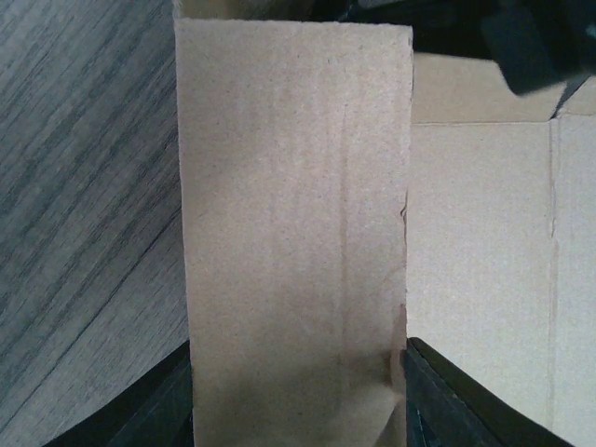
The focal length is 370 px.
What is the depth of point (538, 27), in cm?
6.2
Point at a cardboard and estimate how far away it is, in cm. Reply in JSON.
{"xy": [294, 109], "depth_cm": 7.3}
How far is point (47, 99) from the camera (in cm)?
15.6
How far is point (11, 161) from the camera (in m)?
0.156
